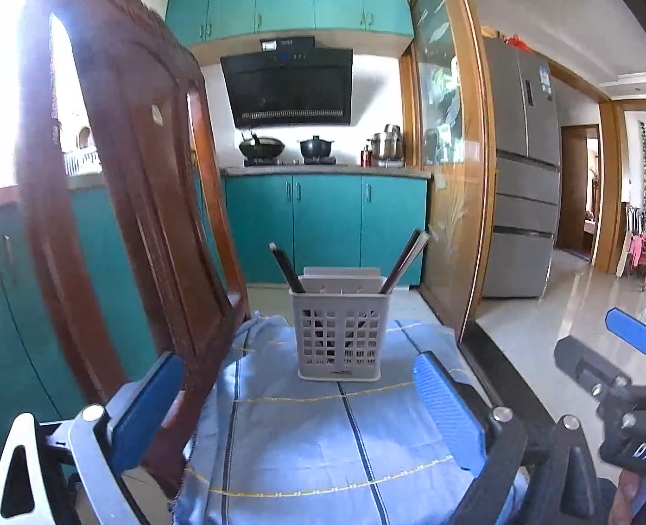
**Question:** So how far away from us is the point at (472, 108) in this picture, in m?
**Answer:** approx. 1.036 meters

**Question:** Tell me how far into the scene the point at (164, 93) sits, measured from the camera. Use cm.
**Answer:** approx. 31.9 centimeters

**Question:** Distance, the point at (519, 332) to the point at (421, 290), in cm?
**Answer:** approx. 72.9 centimeters

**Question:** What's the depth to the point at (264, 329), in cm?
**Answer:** approx. 57.7 centimeters

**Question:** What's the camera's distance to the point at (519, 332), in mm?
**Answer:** approx. 1348 millimeters

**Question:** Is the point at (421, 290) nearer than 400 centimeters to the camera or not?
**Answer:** yes

